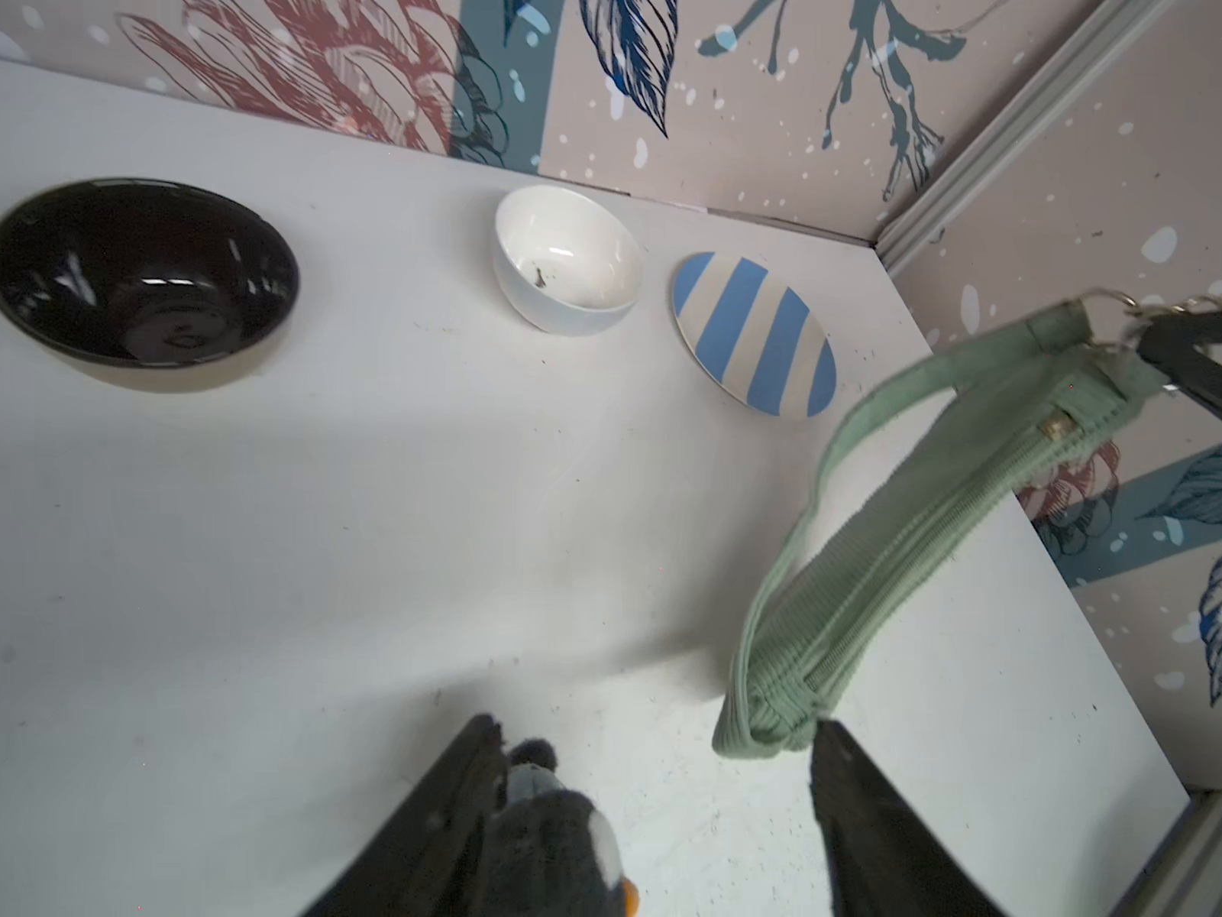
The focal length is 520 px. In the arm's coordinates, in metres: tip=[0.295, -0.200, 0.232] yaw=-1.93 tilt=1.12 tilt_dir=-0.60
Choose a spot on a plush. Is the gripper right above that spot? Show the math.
Plush: at (548, 850)
Where the gripper would land: (466, 791)
Offset right in the image ~ 0.015 m
Offset up in the image ~ -0.019 m
Image right, in the arm's axes = (cos(yaw), sin(yaw)) = (cos(-1.93), sin(-1.93)) = (-0.352, -0.936)
Image up, in the arm's axes = (-sin(yaw), cos(yaw)) = (0.936, -0.352)
Move = offset right * image right + offset up * image up = 0.015 * (-0.352, -0.936) + (-0.019) * (0.936, -0.352) = (-0.023, -0.007) m
Target = tip + move = (0.295, -0.200) + (-0.023, -0.007) = (0.272, -0.207) m
Length of the move = sqrt((-0.023)**2 + (-0.007)**2) = 0.024 m
Lined up (within 0.02 m)? 0.024 >= 0.02, so no
